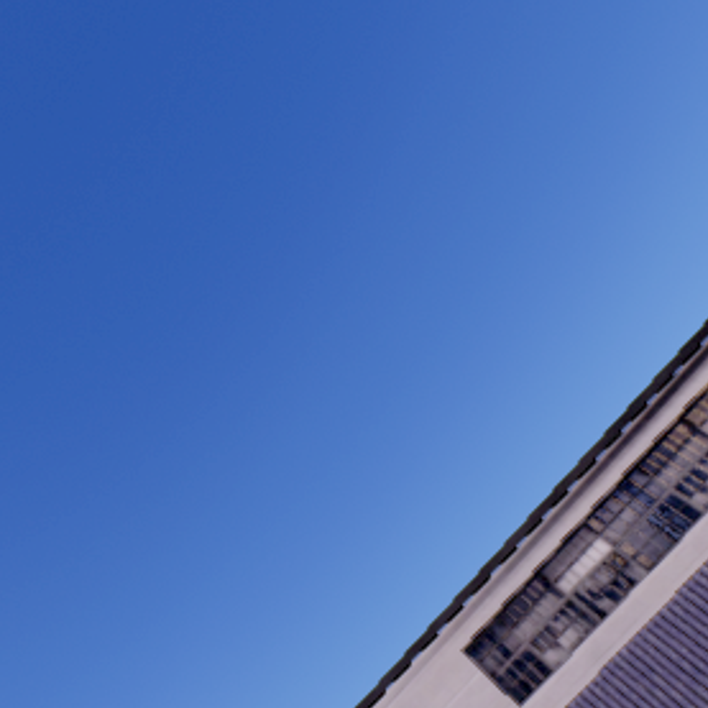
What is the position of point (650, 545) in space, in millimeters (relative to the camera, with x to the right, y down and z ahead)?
(5225, 3689, 16330)

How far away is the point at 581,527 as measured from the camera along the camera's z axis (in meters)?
16.9

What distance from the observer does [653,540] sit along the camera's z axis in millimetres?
16351

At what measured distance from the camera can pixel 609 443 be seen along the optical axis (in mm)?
17111

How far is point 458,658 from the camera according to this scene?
16535 mm

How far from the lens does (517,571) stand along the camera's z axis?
55.1ft

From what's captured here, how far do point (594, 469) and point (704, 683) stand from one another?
13.6ft

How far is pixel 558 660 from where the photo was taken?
16066mm

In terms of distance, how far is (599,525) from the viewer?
1677cm

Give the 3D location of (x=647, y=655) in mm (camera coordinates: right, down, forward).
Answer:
(5007, 5484, 15484)

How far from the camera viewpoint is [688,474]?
54.4ft

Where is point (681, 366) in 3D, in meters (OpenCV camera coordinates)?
(5.87, 0.43, 17.23)

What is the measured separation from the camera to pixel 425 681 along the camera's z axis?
1659 cm
